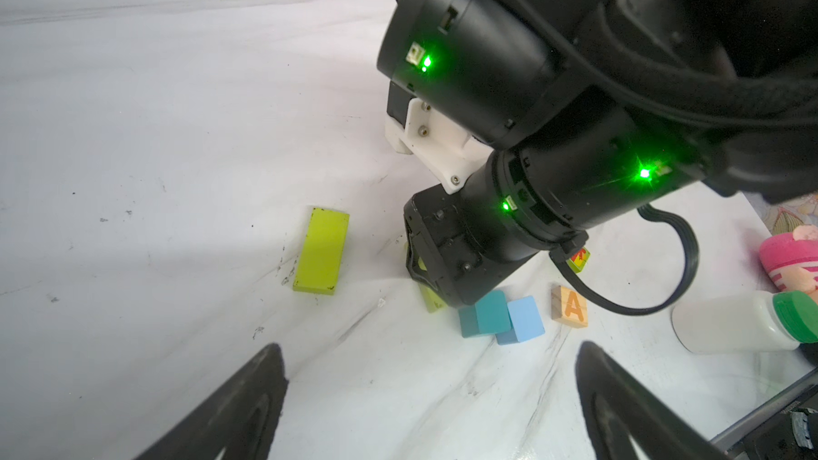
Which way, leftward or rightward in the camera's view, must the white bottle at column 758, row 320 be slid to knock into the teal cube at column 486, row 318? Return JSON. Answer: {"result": "leftward"}
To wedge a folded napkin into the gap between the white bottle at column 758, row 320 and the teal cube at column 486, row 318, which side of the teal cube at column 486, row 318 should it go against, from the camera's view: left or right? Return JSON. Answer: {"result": "right"}
